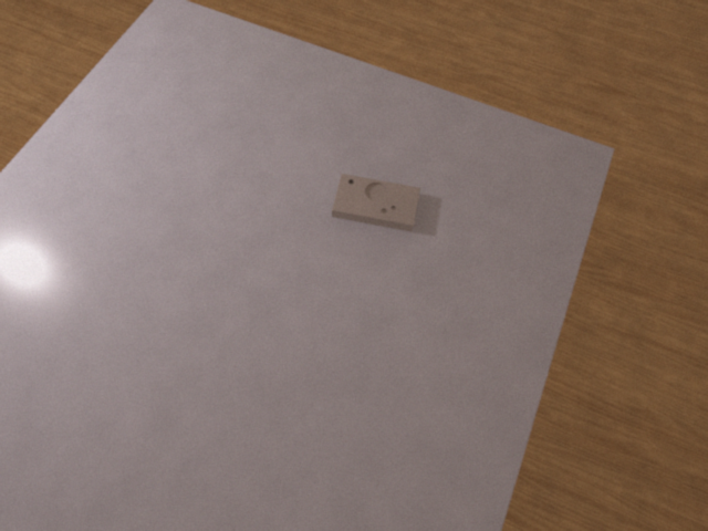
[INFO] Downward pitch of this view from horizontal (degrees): 63°
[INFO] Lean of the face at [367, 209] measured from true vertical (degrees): 90°
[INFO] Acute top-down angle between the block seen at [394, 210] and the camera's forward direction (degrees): 82°
